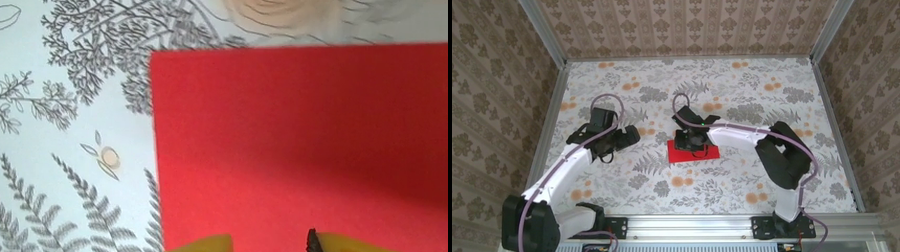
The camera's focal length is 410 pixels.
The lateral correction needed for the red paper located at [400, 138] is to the right.
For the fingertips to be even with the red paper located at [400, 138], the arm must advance 2.3cm.
